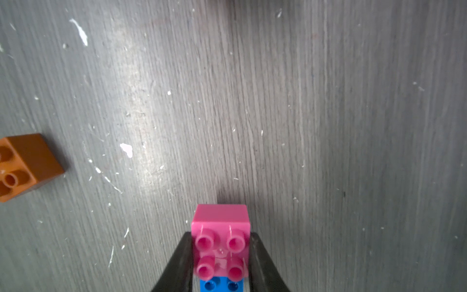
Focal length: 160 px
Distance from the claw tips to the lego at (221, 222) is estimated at 1.7 centimeters.
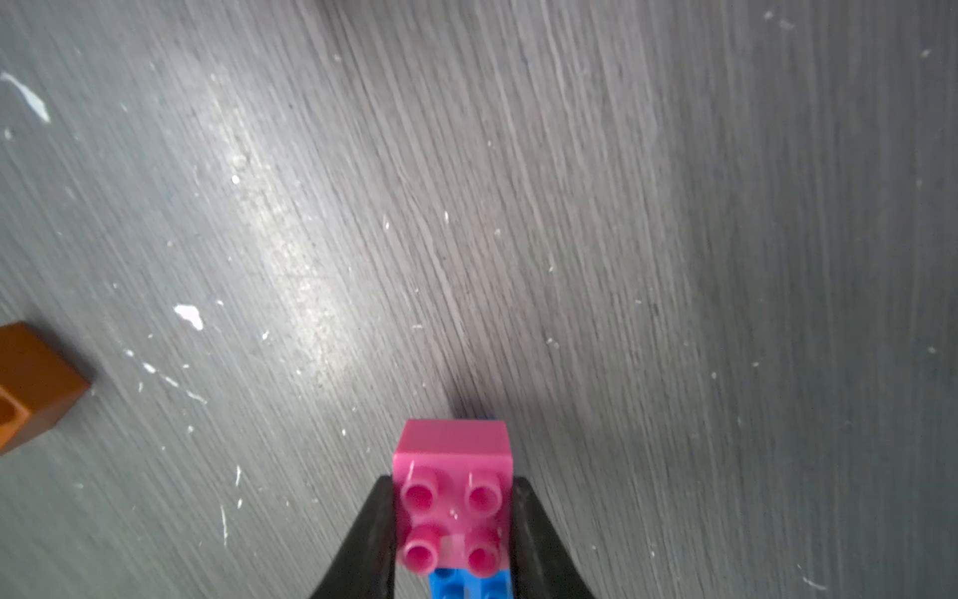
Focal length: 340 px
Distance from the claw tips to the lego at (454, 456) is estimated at 1.6 centimeters.
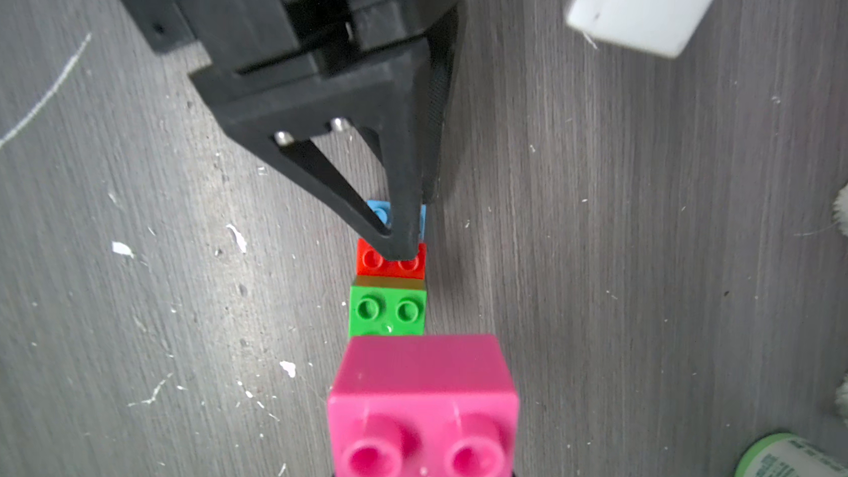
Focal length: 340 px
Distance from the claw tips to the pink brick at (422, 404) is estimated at 4.9 centimeters.
